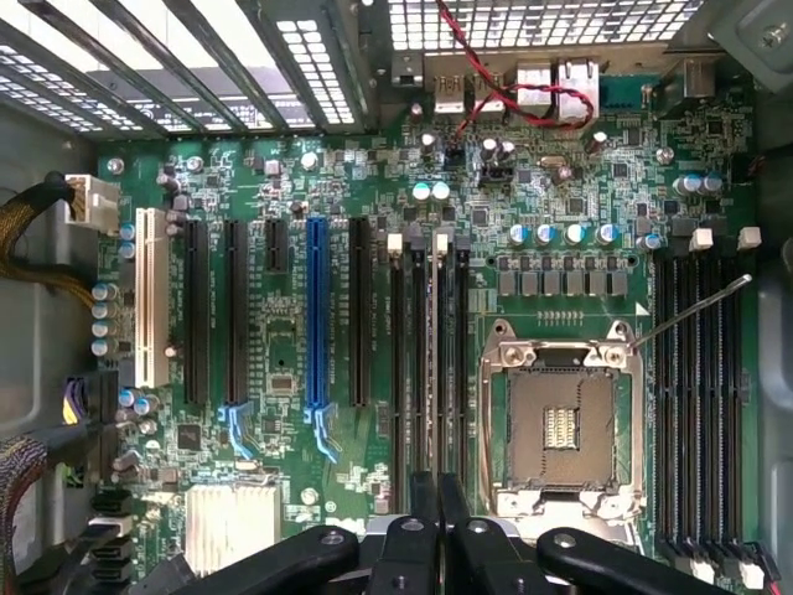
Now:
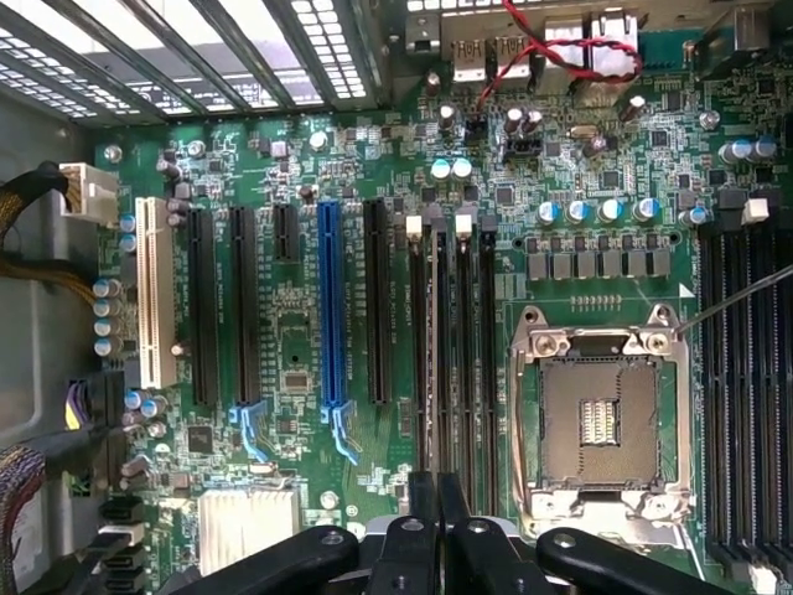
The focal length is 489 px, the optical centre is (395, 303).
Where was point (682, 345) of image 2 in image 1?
[637, 358]
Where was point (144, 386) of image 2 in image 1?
[138, 385]
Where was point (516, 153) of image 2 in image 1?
[490, 179]
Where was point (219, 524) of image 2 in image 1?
[205, 518]
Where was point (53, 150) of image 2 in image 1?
[59, 161]
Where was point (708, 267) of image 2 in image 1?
[661, 288]
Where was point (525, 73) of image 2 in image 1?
[500, 108]
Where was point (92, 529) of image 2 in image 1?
[82, 521]
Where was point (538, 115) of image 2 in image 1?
[511, 146]
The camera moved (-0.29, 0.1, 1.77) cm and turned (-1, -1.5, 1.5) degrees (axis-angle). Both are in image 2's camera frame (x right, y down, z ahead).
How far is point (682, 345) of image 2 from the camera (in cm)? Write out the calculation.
Same point in image 1: (637, 358)
Lens distortion: small
Corrected for the turn = (637, 358) rotated by (1, 1.5, -1.5) degrees = (654, 343)
Disparity in x = 654 − 682 = -28 px
Pixels from centre = 654 − 395 = 259 px
Depth = (focal length × move right − pixels from centre × move ahead) / disparity = (489 × (-0.29) − 259 × 1.77) / (-28) = (-141.81 − 458.43) / (-28) = -600.24 / (-28) = 21.4 cm
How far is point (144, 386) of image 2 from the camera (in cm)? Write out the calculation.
Same point in image 1: (138, 385)
Lens distortion: small
Corrected for the turn = (138, 385) rotated by (1, 1.5, -1.5) degrees = (157, 382)
Disparity in x = 157 − 144 = 13 px
Pixels from centre = 157 − 395 = -238 px
Depth = (focal length × move right − pixels from centre × move ahead) / disparity = (489 × (-0.29) − (-238) × 1.77) / 13 = (-141.81 − (-421.26)) / 13 = 279.45 / 13 = 21.5 cm
